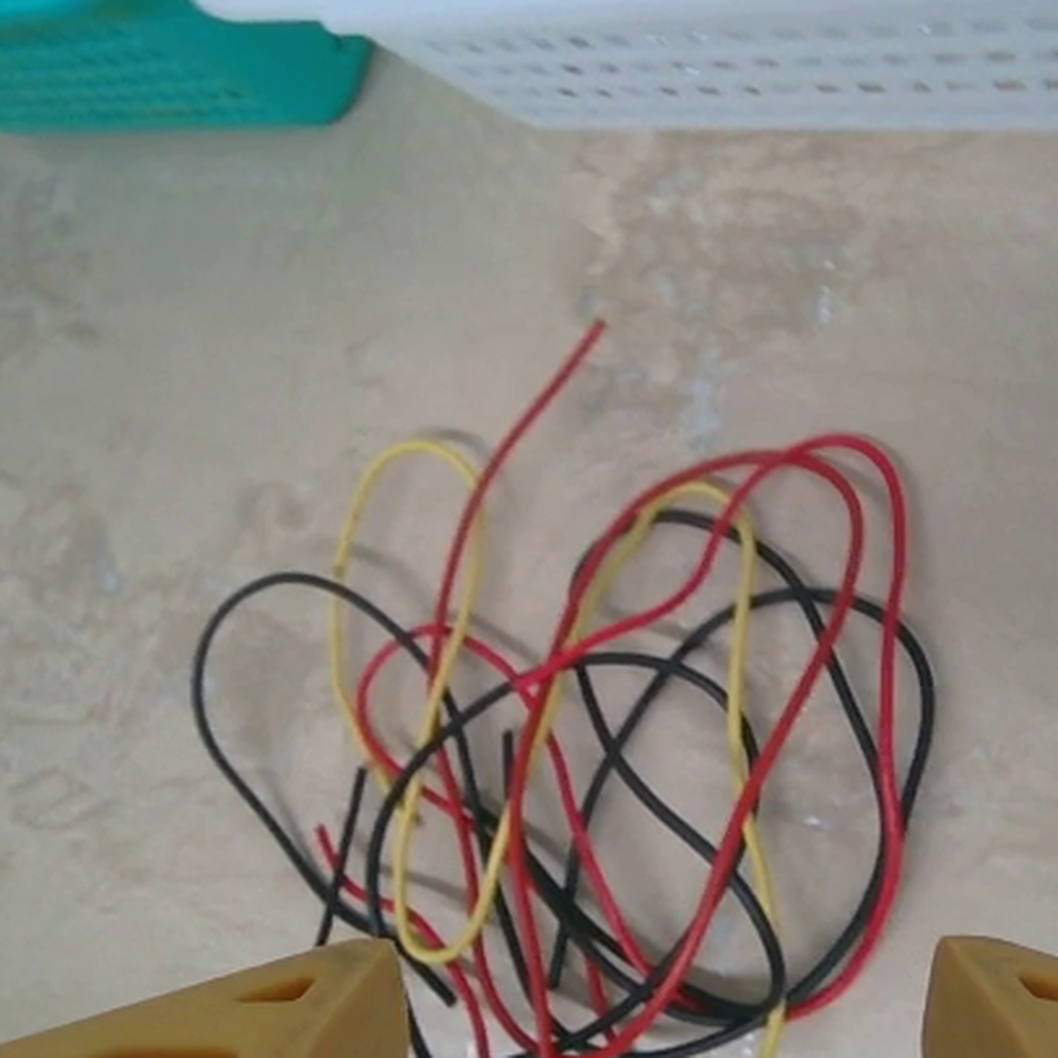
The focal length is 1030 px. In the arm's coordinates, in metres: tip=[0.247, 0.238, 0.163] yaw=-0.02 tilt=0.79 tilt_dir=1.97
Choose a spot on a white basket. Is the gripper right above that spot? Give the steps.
White basket: at (557, 63)
Spot straight below the gripper: (928, 917)
Gap right in the image ~ -0.068 m
Gap up in the image ~ 0.203 m
Image right, in the arm's axes = (cos(yaw), sin(yaw)) = (cos(-0.02), sin(-0.02)) = (1.000, -0.020)
Image up, in the arm's axes = (-sin(yaw), cos(yaw)) = (0.020, 1.000)
Move = gap right * image right + gap up * image up = -0.068 * (1.000, -0.020) + 0.203 * (0.020, 1.000) = (-0.064, 0.204) m
Target = tip + move = (0.247, 0.238) + (-0.064, 0.204) = (0.183, 0.442) m
Distance to move = sqrt((-0.064)**2 + 0.204**2) = 0.214 m
Lined up (within 0.02 m)? 0.214 >= 0.02, so no
